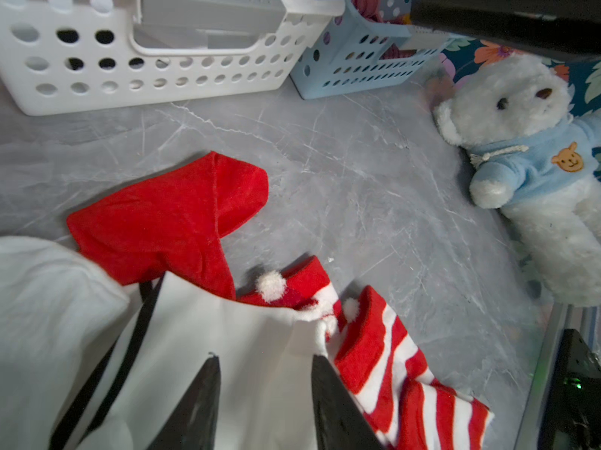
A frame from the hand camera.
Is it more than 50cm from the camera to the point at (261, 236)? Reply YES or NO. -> NO.
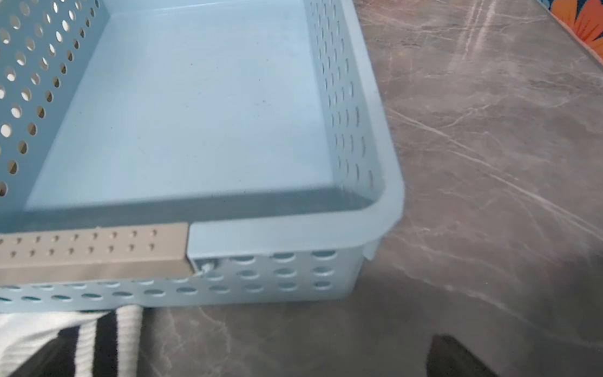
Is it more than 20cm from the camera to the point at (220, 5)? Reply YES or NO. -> YES.
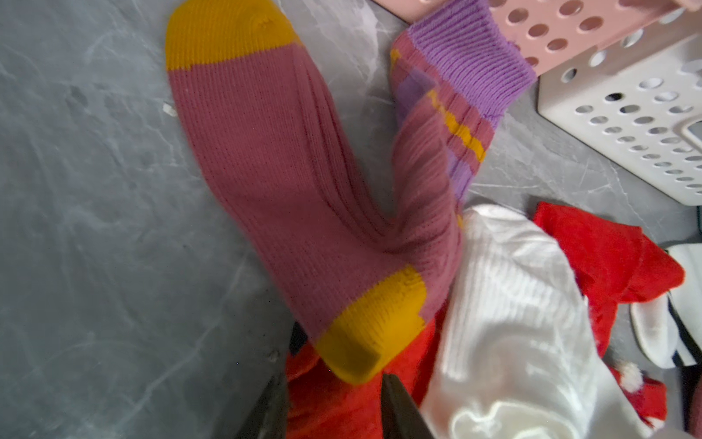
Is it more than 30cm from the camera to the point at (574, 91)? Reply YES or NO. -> NO.
